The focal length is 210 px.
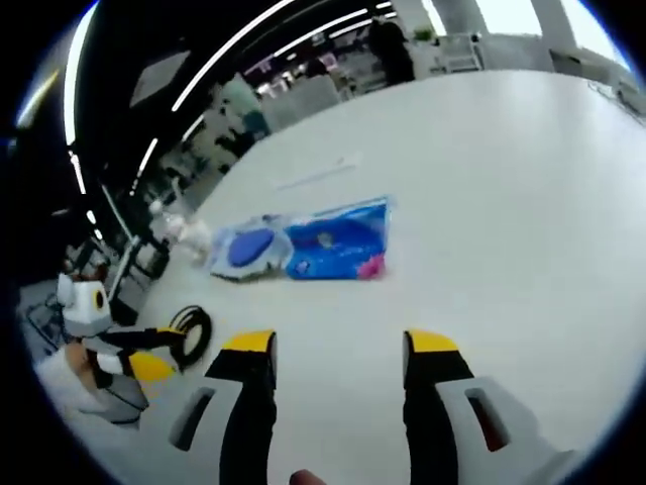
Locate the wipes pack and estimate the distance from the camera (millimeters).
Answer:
[247,248], 333 millimeters

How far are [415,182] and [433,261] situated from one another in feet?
0.414

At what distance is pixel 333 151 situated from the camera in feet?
1.492

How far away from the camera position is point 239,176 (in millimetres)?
742

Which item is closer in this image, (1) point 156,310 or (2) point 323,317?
(2) point 323,317

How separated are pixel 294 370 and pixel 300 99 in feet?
3.688

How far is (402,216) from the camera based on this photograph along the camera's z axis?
0.779 feet

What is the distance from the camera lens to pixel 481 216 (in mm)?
184

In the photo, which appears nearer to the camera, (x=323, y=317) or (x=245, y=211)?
(x=323, y=317)

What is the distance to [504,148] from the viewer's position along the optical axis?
0.221 metres

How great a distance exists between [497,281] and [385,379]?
4.84 inches

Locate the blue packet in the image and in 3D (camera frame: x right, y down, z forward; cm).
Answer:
[338,243], at (0.6, 0.6, 24.6)

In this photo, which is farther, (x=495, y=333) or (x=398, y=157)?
(x=398, y=157)

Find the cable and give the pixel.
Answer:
(192, 333)

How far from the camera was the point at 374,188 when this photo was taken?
0.970 ft

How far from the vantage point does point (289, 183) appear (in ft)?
1.465

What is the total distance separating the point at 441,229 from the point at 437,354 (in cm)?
15.5

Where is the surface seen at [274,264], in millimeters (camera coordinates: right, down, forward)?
(-76, 34, 264)

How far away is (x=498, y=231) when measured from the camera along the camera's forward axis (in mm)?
164

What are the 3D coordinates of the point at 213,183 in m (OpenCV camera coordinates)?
(-2.433, -1.093, 3.741)
